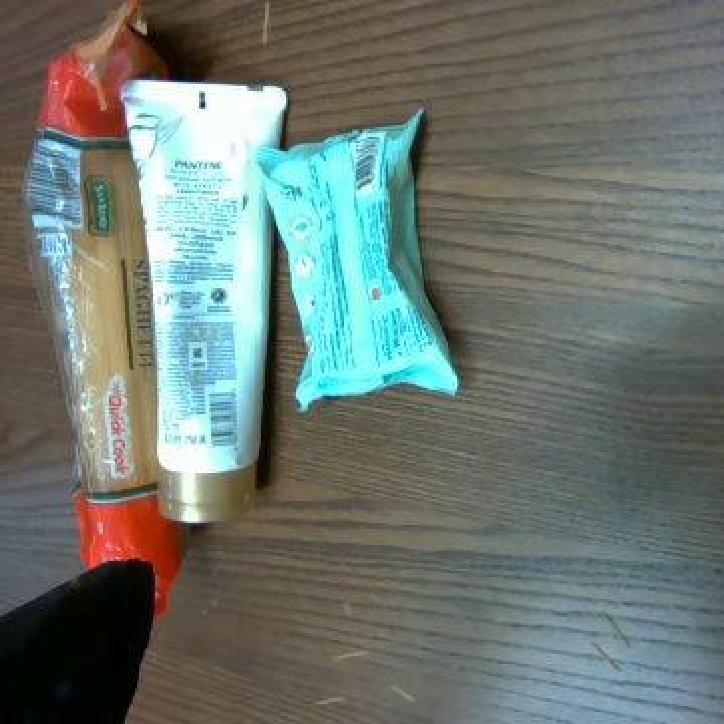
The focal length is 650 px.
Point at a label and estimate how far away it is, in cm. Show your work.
Pixel: (115, 391)
Endpoints: (113, 377), (121, 477)
Size in pixels = √((121 - 113)² + (477 - 377)²) = 100 px
True size ≈ 5.0 cm
Distance from the camera = focal length · true size / size in pixels = 650 · 5.0 / 100 = 32.5 cm
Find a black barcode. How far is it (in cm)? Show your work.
Pixel: (57, 159)
Endpoints: (56, 141), (56, 222)
Size in pixels = 222 - 141 = 81 px
True size ≈ 3.7 cm
Distance from the camera = focal length · true size / size in pixels = 650 · 3.7 / 81 = 29.7 cm
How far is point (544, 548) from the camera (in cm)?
30.3
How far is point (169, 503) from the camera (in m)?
0.317
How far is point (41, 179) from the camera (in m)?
0.308
